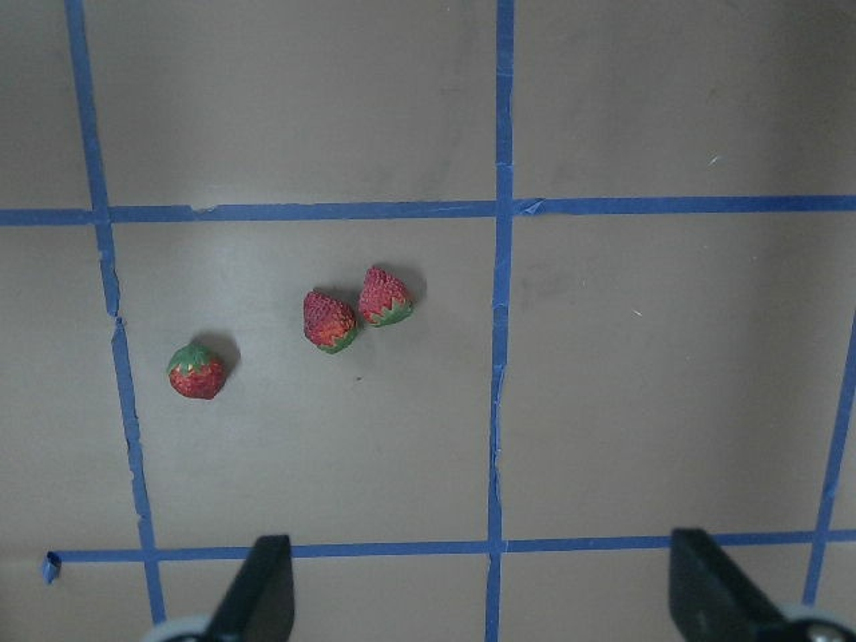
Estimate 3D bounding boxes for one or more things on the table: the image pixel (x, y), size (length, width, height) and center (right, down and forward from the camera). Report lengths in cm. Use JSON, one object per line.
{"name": "red strawberry", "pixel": [384, 300], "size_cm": [3.1, 2.9, 3.0], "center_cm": [-2.6, -1.3, 37.5]}
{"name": "red strawberry", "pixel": [331, 325], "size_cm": [3.6, 2.8, 2.7], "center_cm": [-6.0, 0.0, 37.9]}
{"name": "red strawberry", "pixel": [194, 371], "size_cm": [3.2, 2.8, 2.9], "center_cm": [-14.1, 2.9, 38.5]}

